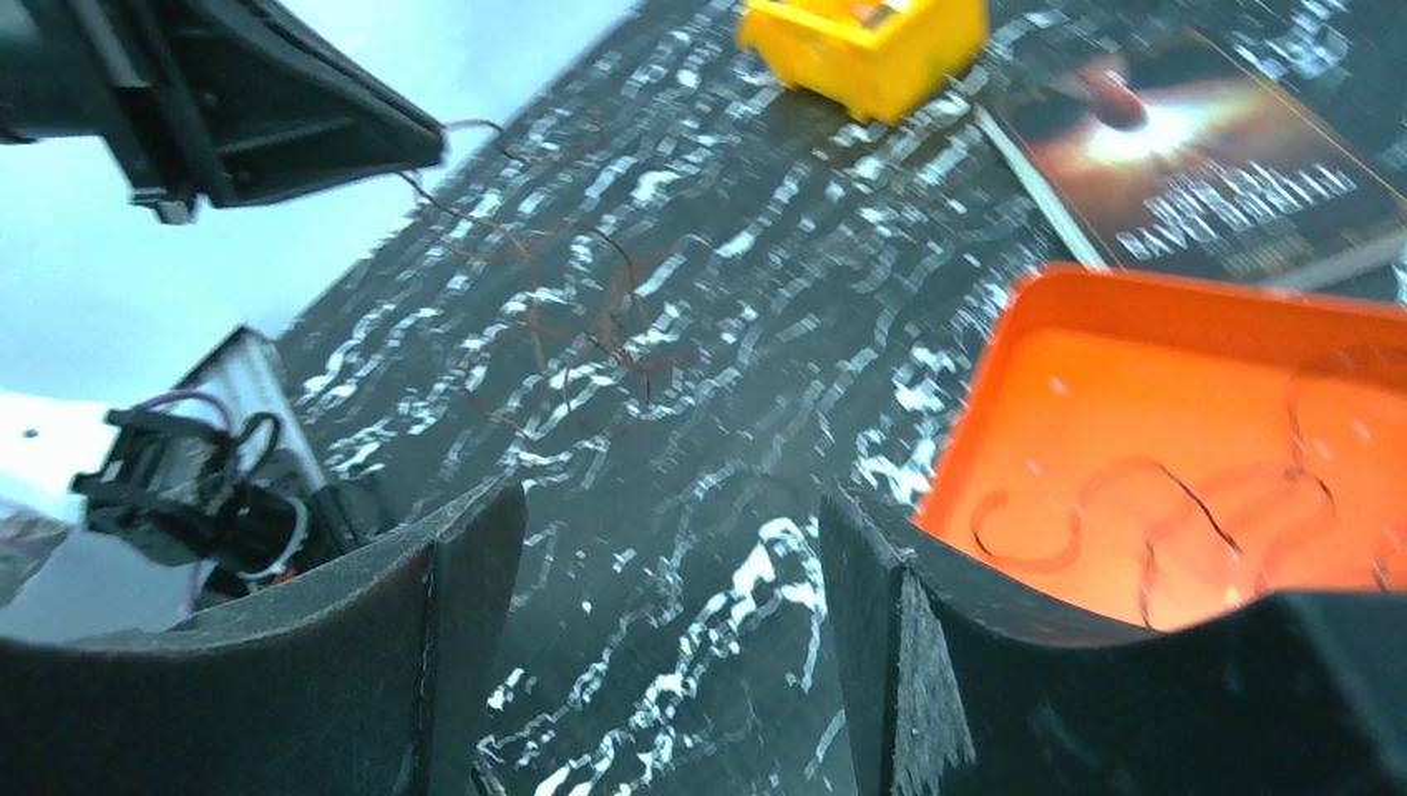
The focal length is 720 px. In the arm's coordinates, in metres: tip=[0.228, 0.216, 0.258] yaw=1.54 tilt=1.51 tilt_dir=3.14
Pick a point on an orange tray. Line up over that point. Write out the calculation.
Orange tray: at (1170, 480)
Spot straight below the gripper: (891, 725)
Error right in the picture ≈ 0.148 m
Error up in the picture ≈ 0.092 m
Picture right, in the arm's axes = (cos(yaw), sin(yaw)) = (cos(1.54), sin(1.54)) = (0.031, 1.000)
Picture up, in the arm's axes = (-sin(yaw), cos(yaw)) = (-1.000, 0.031)
Move = error right × picture right + error up × picture up = 0.148 × (0.031, 1.000) + 0.092 × (-1.000, 0.031) = (-0.087, 0.151) m
New position = tip + move = (0.228, 0.216) + (-0.087, 0.151) = (0.141, 0.367) m
Length of the move = √((-0.087)² + 0.151²) = 0.174 m
Lined up before the move (within 0.02 m)? 0.174 ≥ 0.02, so no
